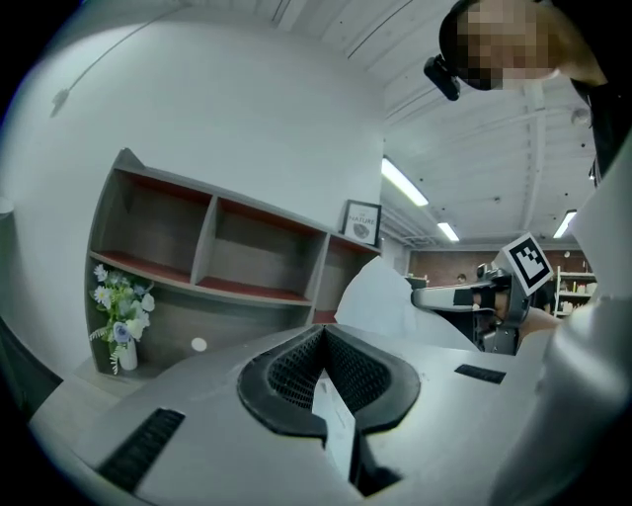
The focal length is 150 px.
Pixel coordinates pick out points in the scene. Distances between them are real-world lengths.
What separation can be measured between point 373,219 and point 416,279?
2.316m

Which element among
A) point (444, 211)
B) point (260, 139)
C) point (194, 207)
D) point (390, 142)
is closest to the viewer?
point (194, 207)

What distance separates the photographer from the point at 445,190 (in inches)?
83.08

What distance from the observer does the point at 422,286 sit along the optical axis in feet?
7.259

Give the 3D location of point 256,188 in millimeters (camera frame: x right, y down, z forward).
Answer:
(-211, -214, 453)

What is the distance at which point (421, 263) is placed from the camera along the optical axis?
461.0 centimetres

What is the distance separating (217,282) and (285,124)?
0.641m

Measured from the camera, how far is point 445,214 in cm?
286.4

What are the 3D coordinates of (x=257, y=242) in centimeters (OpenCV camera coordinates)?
(-20.1, -3.2, 45.9)

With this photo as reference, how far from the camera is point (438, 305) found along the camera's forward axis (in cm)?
15.0

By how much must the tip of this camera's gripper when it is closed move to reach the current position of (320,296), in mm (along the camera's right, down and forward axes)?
(-5, 122, 463)

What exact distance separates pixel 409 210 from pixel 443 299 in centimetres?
370.8

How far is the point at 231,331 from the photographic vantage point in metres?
0.410

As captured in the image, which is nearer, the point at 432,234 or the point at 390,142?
the point at 390,142

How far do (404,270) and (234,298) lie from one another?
5.699 metres

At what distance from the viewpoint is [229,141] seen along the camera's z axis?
1.309ft

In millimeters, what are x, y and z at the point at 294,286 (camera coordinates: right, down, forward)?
(-89, 120, 520)

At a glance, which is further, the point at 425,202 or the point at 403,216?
the point at 403,216

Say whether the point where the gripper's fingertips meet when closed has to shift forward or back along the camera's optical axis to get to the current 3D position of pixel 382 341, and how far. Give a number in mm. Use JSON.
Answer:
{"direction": "back", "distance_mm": 37}

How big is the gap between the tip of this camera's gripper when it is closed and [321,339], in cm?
1.6

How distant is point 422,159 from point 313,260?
237.5cm

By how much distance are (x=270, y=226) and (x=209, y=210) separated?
20.9cm

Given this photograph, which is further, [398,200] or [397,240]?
[397,240]

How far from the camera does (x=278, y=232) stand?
493 millimetres

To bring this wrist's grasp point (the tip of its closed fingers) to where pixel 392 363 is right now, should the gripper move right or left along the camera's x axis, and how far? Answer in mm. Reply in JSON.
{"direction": "right", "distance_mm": 24}

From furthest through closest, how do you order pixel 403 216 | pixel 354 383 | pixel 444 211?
pixel 403 216
pixel 444 211
pixel 354 383

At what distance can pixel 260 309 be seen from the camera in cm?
45.8
